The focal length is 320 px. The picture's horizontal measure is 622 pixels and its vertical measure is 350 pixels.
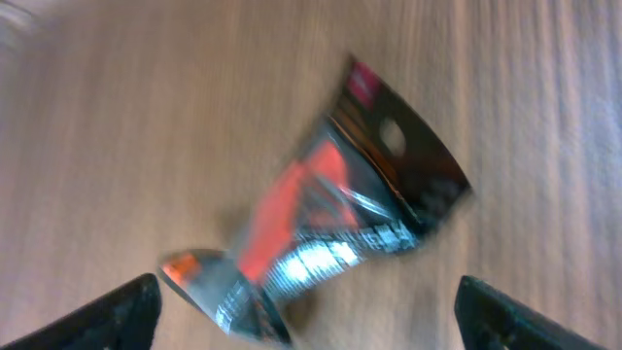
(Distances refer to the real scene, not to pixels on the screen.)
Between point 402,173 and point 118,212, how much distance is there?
0.22m

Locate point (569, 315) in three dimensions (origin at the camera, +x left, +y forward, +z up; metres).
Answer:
(-0.084, 0.100, -0.045)

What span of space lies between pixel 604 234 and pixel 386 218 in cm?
7.0

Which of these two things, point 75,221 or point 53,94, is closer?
point 75,221

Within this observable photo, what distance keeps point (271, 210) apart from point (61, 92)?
0.32 meters

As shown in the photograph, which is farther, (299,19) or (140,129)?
(140,129)

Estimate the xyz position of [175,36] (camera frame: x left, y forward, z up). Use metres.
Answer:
(0.103, 0.244, 0.107)

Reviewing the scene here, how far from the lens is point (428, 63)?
139mm

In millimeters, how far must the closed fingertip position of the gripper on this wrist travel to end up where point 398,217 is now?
54

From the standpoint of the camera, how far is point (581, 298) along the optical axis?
0.327ft

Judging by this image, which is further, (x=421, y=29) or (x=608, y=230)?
(x=421, y=29)

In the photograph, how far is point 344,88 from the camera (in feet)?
0.52

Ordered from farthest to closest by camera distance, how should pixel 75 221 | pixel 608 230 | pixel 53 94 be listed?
pixel 53 94 > pixel 75 221 > pixel 608 230

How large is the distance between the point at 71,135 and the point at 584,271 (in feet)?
1.27

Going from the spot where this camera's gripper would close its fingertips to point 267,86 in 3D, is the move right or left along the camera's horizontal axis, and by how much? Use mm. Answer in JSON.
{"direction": "left", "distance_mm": 23}

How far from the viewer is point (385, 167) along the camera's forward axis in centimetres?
13.6

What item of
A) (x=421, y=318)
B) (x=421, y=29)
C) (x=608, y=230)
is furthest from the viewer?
(x=421, y=29)

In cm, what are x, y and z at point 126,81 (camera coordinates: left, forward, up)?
(15.6, 26.9, 8.0)

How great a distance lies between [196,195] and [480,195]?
15.7 cm

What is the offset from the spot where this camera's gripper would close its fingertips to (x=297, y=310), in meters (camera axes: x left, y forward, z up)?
(0.005, 0.054, -0.030)

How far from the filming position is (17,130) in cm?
38.1

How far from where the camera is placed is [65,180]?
29.5 cm

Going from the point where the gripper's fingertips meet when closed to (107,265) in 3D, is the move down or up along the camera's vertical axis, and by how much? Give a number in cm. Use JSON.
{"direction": "down", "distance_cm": 3.4}

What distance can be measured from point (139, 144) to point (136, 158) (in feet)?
0.04

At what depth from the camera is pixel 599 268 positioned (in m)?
0.10

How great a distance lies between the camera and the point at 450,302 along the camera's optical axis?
0.386 feet

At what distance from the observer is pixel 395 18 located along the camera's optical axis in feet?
0.49
